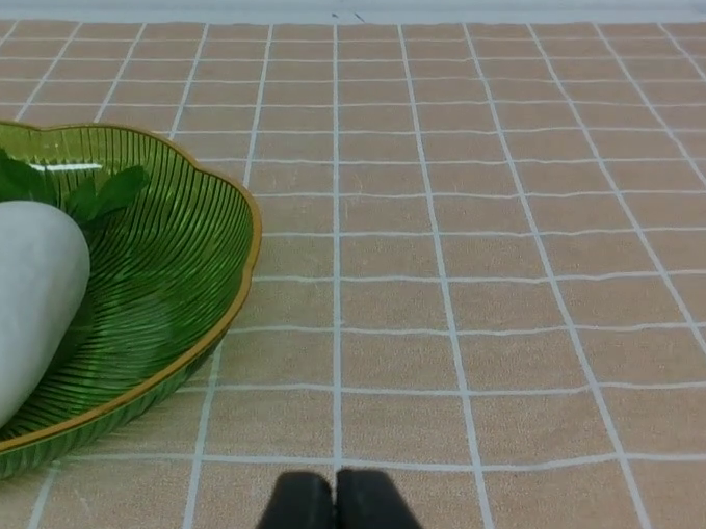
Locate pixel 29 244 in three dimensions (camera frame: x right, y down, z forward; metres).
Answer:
(-0.122, -0.008, 0.351)

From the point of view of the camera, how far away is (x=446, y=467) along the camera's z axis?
0.325 metres

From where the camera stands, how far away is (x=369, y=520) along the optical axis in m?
0.099

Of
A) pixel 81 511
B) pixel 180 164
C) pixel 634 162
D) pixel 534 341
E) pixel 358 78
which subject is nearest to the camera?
pixel 81 511

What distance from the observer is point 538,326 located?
1.303ft

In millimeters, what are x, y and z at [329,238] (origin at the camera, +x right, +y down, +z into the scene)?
(-12, -13, 455)

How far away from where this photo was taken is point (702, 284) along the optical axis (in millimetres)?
425

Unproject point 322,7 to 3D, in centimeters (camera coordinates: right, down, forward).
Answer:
(-2.4, -20.2, 74.9)

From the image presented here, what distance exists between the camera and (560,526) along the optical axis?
11.93 inches

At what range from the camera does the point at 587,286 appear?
1.386 feet

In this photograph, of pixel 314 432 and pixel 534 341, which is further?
pixel 534 341

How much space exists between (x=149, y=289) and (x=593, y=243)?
0.209 m

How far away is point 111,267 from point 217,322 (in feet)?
0.385

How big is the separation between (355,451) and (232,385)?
0.192ft

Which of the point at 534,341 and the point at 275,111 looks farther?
the point at 275,111

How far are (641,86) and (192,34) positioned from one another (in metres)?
0.318

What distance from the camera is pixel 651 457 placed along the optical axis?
0.331m

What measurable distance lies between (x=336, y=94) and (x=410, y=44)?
106 millimetres

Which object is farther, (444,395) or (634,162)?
(634,162)

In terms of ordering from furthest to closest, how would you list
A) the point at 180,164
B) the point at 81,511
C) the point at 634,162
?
the point at 634,162 → the point at 180,164 → the point at 81,511

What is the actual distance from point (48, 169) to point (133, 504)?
0.207 meters

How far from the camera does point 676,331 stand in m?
0.395

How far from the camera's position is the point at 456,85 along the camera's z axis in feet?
2.036
